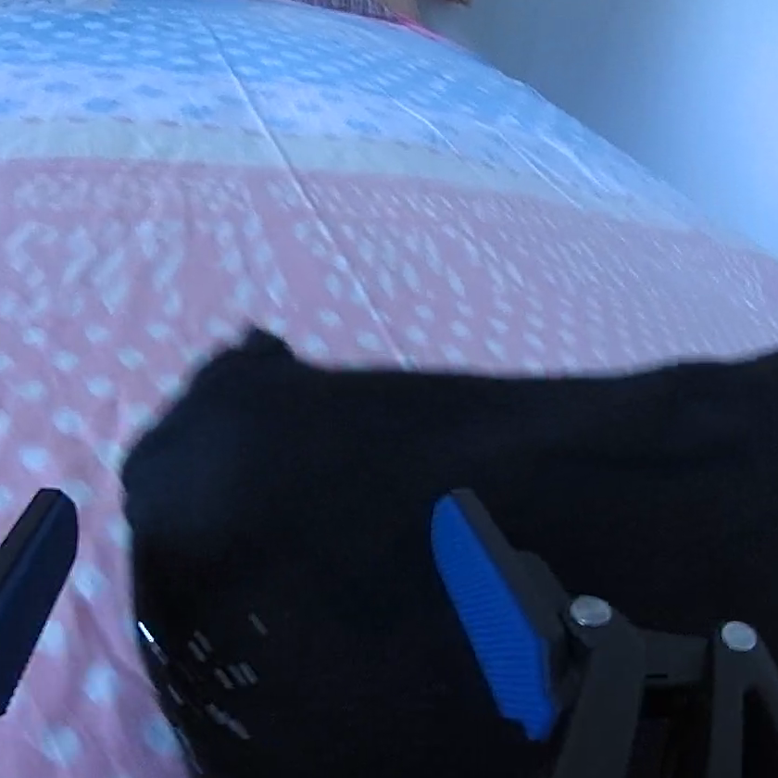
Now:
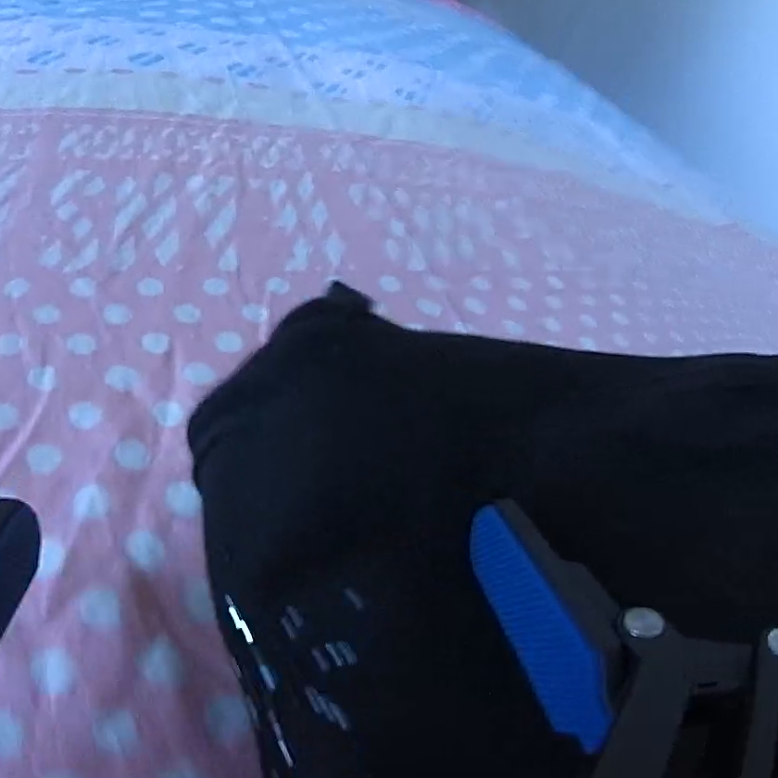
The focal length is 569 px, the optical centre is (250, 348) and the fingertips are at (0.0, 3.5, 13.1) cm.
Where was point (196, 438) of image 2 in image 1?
[128, 478]
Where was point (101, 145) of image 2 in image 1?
[55, 195]
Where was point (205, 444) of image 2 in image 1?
[135, 483]
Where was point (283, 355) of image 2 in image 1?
[201, 398]
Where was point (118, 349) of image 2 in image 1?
[65, 394]
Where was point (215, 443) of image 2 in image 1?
[144, 481]
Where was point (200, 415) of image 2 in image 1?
[134, 456]
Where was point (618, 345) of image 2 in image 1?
[565, 365]
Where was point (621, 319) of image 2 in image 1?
[570, 338]
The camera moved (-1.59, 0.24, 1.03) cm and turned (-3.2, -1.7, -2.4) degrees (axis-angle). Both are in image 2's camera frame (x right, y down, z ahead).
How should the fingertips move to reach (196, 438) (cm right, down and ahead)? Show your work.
In image 1: (128, 478)
Lens distortion: too large to triangulate
Depth ≈ 14.1 cm
Right of the camera = (x − centre x) × depth ÷ focal length = (196 − 250) × 14.1 ÷ 569 = -1.3 cm
Down from the camera = (y − centre y) × depth ÷ focal length = (438 − 348) × 14.1 ÷ 569 = 2.2 cm
Offset = (right, down, depth) − fingertips = (-1.3, 2.2, 14.1) − (0.0, 3.5, 13.1) = (-1.3, -1.3, 1.0) cm
If I closed now, would that point be between the fingertips? maybe
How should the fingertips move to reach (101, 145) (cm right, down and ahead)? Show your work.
In image 1: (55, 195)
Lens distortion: too large to triangulate
Depth ≈ 27.8 cm
Right of the camera ≈ -7.8 cm
Down from the camera ≈ -10.6 cm
Offset = (right, down, depth) − fingertips = (-7.8, -10.6, 27.8) − (0.0, 3.5, 13.1) = (-7.8, -14.1, 14.7) cm
If I closed now, would that point be between the fingertips? no
